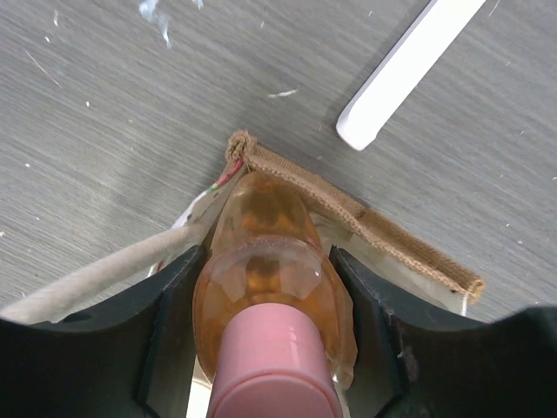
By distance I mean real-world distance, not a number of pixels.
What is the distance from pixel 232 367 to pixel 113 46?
0.924 ft

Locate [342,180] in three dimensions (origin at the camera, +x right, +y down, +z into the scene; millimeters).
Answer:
(60, -28, 298)

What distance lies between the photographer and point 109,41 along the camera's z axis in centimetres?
27.0

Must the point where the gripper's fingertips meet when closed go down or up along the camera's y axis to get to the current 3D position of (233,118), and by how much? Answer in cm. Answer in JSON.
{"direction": "up", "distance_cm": 9.6}

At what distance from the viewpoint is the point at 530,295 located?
0.325 metres

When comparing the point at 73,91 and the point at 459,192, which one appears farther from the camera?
the point at 459,192

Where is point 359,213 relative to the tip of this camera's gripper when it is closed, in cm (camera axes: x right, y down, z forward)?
(7.5, -1.7, 14.1)

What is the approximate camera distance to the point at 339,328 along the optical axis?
104 mm

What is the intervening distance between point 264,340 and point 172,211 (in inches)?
9.14

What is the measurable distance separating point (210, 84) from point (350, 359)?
0.796 ft

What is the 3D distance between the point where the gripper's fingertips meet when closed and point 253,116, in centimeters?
16.8

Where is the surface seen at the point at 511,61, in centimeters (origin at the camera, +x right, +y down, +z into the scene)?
(20.1, -12.8, 28.6)

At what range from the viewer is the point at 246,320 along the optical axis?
0.298ft

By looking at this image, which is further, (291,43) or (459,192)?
(459,192)

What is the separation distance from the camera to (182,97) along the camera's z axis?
11.03 inches

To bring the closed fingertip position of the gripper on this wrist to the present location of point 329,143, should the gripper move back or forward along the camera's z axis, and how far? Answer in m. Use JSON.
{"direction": "forward", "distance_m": 0.142}

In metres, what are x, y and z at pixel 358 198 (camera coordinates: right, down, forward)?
(0.074, -0.013, 0.301)

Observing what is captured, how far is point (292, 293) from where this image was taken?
10.2 cm

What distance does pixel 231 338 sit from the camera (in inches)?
3.49

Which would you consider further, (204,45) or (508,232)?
(508,232)

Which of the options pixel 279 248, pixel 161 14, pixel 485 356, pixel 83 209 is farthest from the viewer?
pixel 83 209

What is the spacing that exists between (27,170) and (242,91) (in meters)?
0.193

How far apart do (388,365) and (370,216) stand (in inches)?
8.59

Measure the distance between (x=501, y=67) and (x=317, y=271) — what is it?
0.952 feet

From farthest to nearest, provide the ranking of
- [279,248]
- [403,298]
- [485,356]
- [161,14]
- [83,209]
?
1. [83,209]
2. [161,14]
3. [279,248]
4. [403,298]
5. [485,356]

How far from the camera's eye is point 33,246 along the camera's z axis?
0.297 m

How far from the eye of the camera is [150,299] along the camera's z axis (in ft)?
0.288
